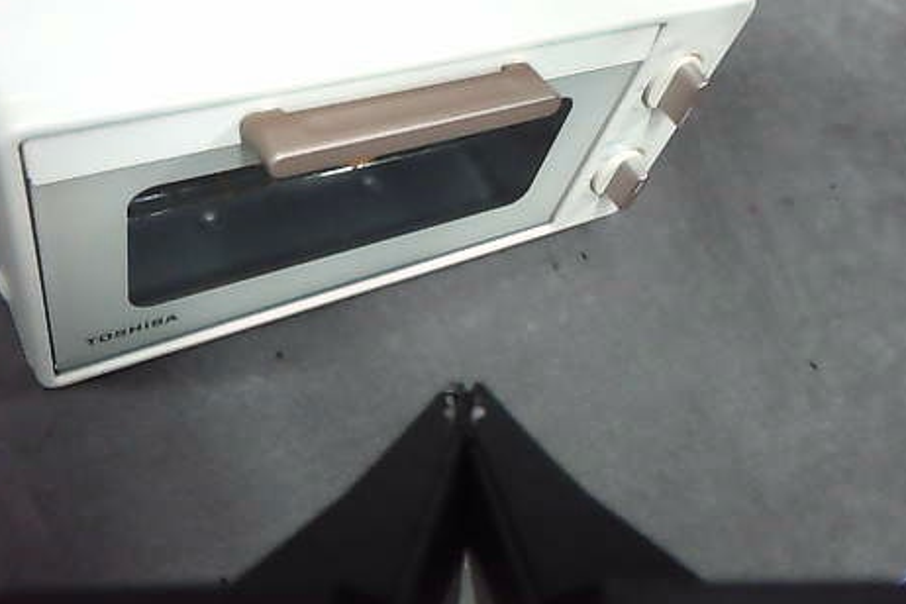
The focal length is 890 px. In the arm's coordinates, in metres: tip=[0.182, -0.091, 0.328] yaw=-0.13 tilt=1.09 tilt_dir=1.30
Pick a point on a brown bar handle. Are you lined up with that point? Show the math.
Brown bar handle: pixel (359, 130)
Where the gripper would land, going straight down: below the picture
Offset right in the picture ≈ -0.009 m
Offset up in the picture ≈ 0.188 m
Picture right, in the arm's axes = (cos(yaw), sin(yaw)) = (cos(-0.13), sin(-0.13)) = (0.992, -0.130)
Picture up, in the arm's axes = (-sin(yaw), cos(yaw)) = (0.130, 0.992)
Move = offset right · picture right + offset up · picture up = -0.009 · (0.992, -0.130) + 0.188 · (0.130, 0.992) = (0.016, 0.188) m
New position = tip + move = (0.182, -0.091) + (0.016, 0.188) = (0.198, 0.097) m
Distance to move = √(0.016² + 0.188²) = 0.189 m
Lined up (within 0.02 m)? 0.189 ≥ 0.02, so no
